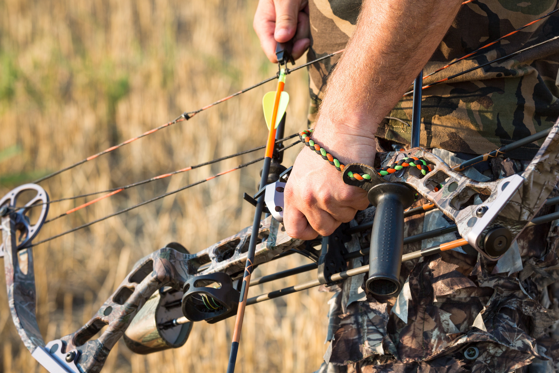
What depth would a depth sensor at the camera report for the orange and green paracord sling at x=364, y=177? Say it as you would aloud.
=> seventy-seven centimetres
